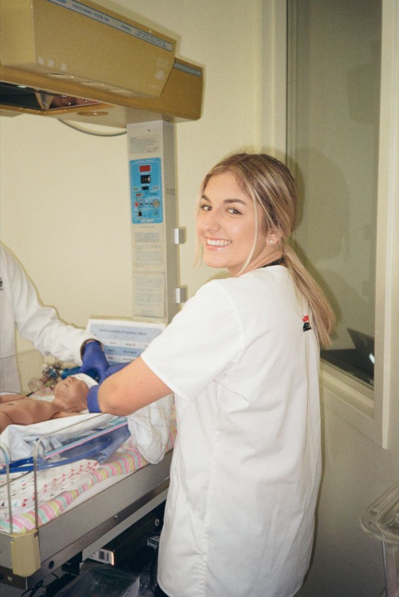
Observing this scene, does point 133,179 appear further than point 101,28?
Yes

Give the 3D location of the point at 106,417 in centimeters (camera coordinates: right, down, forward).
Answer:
(-21, 27, 121)

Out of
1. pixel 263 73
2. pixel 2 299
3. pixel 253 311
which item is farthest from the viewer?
pixel 263 73

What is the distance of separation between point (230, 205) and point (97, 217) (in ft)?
5.93

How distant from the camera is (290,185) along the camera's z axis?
118 centimetres

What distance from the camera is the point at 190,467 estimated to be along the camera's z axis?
1.12m

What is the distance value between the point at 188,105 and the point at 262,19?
47.0 inches

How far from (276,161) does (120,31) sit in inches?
18.9

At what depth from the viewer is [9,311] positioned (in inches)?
79.3

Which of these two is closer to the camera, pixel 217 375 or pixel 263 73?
pixel 217 375

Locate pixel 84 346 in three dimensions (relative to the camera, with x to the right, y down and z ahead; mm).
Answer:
(-378, 156, 1729)

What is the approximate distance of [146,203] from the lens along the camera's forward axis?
5.43 ft

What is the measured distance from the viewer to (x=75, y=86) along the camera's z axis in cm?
122

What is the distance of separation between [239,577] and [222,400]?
0.39m

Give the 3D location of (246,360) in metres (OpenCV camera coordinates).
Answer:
(0.09, 0.12, 1.01)

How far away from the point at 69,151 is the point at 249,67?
104cm

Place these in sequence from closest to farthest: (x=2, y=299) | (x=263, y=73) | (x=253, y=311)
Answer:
1. (x=253, y=311)
2. (x=2, y=299)
3. (x=263, y=73)

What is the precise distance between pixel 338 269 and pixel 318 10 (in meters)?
1.10

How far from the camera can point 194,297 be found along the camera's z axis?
3.39ft

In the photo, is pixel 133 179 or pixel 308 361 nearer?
pixel 308 361

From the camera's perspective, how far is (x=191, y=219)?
2795 mm

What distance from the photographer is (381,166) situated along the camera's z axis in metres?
1.37

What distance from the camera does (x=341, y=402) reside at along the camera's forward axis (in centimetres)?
178
